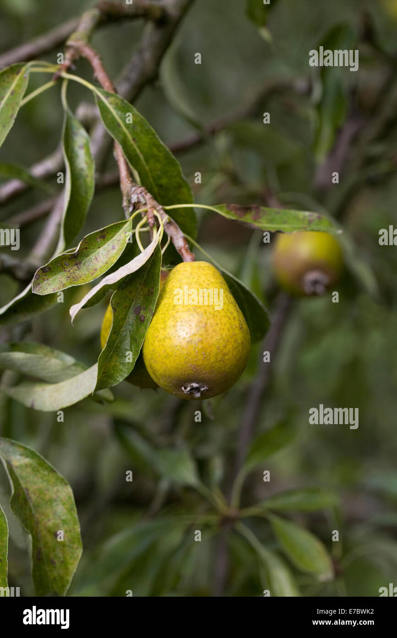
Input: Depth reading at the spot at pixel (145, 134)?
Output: 60.2 centimeters
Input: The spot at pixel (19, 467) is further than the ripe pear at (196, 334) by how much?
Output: 8.5 centimeters
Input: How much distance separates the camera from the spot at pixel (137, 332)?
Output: 53.1 centimeters
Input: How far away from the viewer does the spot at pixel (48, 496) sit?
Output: 58.2 centimeters
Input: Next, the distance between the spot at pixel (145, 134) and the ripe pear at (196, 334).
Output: 16.9 centimeters
